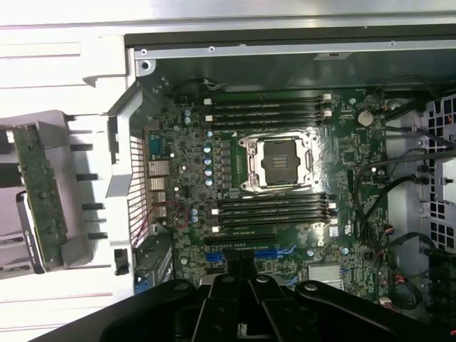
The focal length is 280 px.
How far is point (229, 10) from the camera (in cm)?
36.8
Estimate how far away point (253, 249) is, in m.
0.366
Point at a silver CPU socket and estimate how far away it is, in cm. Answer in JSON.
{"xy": [280, 160], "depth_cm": 36.1}
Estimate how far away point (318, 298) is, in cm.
9.5
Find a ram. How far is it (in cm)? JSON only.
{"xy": [39, 193], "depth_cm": 30.8}
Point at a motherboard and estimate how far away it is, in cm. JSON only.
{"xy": [186, 142], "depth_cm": 35.9}
